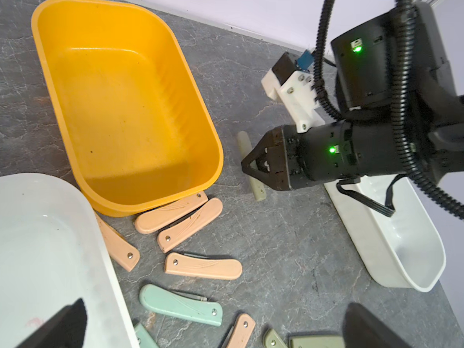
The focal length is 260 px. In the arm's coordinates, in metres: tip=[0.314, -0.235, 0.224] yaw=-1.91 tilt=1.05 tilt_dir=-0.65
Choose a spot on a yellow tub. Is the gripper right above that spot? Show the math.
Yellow tub: at (136, 125)
Where the gripper would land: (119, 323)
Offset right in the picture ≈ -0.002 m
Offset up in the picture ≈ 0.214 m
Picture right, in the arm's axes = (cos(yaw), sin(yaw)) = (cos(-1.91), sin(-1.91)) = (-0.333, -0.943)
Picture up, in the arm's axes = (-sin(yaw), cos(yaw)) = (0.943, -0.333)
Move = offset right × picture right + offset up × picture up = -0.002 × (-0.333, -0.943) + 0.214 × (0.943, -0.333) = (0.202, -0.069) m
Goal = tip + move = (0.314, -0.235) + (0.202, -0.069) = (0.516, -0.304) m
Distance to move = √(0.202² + (-0.069)²) = 0.213 m
Lined up (within 0.02 m)? 0.213 ≥ 0.02, so no
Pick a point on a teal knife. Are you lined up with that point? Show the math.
Teal knife: at (188, 307)
Where the gripper would land: (119, 323)
Offset right in the picture ≈ 0.081 m
Offset up in the picture ≈ 0.016 m
Picture right, in the arm's axes = (cos(yaw), sin(yaw)) = (cos(-1.91), sin(-1.91)) = (-0.333, -0.943)
Picture up, in the arm's axes = (-sin(yaw), cos(yaw)) = (0.943, -0.333)
Move = offset right × picture right + offset up × picture up = 0.081 × (-0.333, -0.943) + 0.016 × (0.943, -0.333) = (-0.012, -0.082) m
Goal = tip + move = (0.314, -0.235) + (-0.012, -0.082) = (0.302, -0.317) m
Distance to move = √((-0.012)² + (-0.082)²) = 0.083 m
Lined up (within 0.02 m)? 0.083 ≥ 0.02, so no
